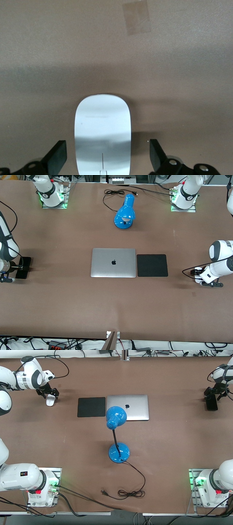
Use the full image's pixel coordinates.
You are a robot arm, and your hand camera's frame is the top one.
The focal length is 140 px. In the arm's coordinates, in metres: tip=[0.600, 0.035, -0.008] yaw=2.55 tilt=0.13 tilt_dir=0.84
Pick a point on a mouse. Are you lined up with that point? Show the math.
Mouse: pixel (103, 136)
Going straight down, the gripper lands at: (108, 142)
Offset right in the image ≈ -0.005 m
Offset up in the image ≈ 0.017 m
Image right, in the arm's axes = (cos(yaw), sin(yaw)) = (cos(2.55), sin(2.55)) = (-0.830, 0.558)
Image up, in the arm's axes = (-sin(yaw), cos(yaw)) = (-0.558, -0.830)
Move = offset right × image right + offset up × image up = -0.005 × (-0.830, 0.558) + 0.017 × (-0.558, -0.830) = (-0.005, -0.017) m
Target = tip + move = (0.600, 0.035) + (-0.005, -0.017) = (0.595, 0.018) m
Length of the move = √((-0.005)² + (-0.017)²) = 0.018 m
Lined up (within 0.02 m)? 0.018 < 0.02, so yes
